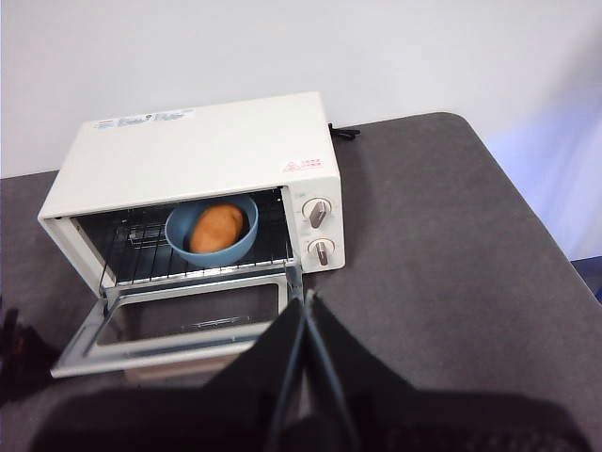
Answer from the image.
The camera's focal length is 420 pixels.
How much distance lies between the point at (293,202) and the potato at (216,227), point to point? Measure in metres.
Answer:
0.114 metres
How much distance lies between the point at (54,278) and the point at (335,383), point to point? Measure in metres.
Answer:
0.737 metres
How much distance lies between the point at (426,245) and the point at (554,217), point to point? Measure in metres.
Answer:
0.799 metres
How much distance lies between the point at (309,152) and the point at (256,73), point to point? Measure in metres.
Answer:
0.362 metres
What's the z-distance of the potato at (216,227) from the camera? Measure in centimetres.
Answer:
56.2 centimetres
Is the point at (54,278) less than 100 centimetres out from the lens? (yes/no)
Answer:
yes
